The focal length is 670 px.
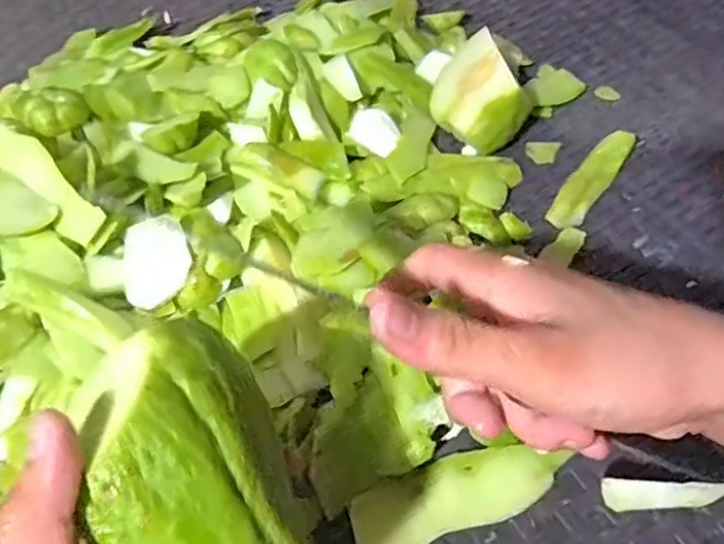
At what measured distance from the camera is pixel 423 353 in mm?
230

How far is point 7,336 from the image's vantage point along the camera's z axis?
367mm

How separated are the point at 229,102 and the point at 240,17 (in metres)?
0.126

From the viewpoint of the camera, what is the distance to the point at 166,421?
0.231 m

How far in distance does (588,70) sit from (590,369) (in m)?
0.356

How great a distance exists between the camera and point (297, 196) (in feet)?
1.398

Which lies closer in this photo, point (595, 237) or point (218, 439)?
point (218, 439)

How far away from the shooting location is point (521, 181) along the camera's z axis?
0.444 metres

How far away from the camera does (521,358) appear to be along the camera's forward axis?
0.229 metres

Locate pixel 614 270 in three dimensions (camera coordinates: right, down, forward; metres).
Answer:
(0.158, -0.001, 0.412)

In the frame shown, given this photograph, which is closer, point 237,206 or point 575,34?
point 237,206

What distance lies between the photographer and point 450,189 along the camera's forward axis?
17.19 inches

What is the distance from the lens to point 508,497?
1.098 feet

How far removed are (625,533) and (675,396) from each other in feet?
0.415

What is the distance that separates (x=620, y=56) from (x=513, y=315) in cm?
34.5

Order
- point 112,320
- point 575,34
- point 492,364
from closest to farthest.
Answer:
point 492,364 → point 112,320 → point 575,34

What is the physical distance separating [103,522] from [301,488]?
132 millimetres

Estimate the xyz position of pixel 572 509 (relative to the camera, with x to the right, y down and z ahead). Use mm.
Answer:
(103, 115, 334)

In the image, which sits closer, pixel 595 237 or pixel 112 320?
pixel 112 320

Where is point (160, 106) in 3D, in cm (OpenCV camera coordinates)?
(-13.1, -10.8, 43.8)

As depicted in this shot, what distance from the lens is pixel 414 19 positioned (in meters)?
0.528

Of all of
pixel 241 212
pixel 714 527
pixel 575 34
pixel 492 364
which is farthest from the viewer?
pixel 575 34

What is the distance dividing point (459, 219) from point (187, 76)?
209mm
